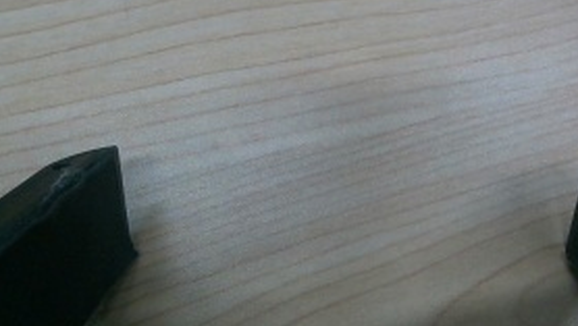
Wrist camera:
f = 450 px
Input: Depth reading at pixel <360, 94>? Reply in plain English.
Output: It's roughly 11.2 cm from the lens.
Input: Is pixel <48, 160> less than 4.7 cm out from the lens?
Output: No.
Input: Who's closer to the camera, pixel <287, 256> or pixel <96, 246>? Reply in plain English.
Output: Pixel <96, 246> is nearer the lens.
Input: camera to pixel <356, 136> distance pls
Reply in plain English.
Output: It's about 10.7 cm away.
